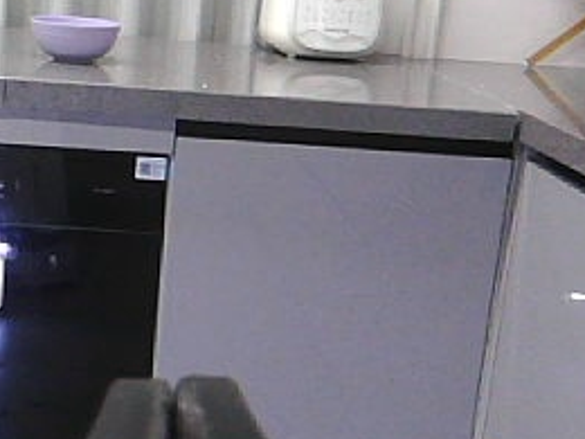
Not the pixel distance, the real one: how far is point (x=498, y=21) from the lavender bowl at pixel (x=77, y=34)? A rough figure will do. about 0.9 m
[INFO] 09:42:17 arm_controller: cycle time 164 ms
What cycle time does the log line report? The log line reports a cycle time of 164 ms.
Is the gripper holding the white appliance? No, the white appliance is resting on the countertop.
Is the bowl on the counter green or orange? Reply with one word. Purple
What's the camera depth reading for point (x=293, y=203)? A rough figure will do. about 1.5 m
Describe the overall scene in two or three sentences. This is a kitchen corner with a grey countertop above plain grey cabinet fronts and a glossy black built-in panel on the left. A bowl and a white appliance sit on the counter, with a striped, curtain-like surface behind them. The dark tips of a gripper show at the bottom edge.
